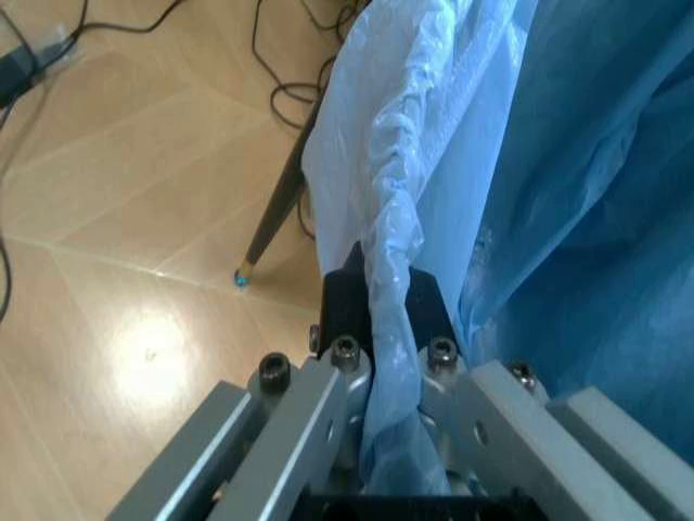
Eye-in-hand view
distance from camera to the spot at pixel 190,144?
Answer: 86.5 centimeters
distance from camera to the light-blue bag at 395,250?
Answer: 10.4 centimeters
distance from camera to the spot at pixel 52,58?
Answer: 77.4 centimeters
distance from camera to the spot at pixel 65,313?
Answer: 68.8 centimeters
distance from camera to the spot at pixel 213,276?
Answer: 81.7 centimeters
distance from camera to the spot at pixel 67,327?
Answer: 68.4 centimeters
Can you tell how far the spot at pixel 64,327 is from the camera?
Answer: 68.2 centimeters
